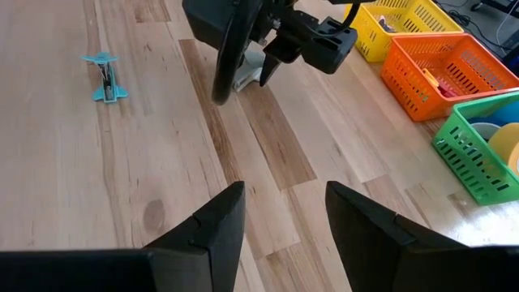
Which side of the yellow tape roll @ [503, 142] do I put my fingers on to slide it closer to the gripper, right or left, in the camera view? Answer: right
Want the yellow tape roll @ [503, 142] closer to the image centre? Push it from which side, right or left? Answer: right
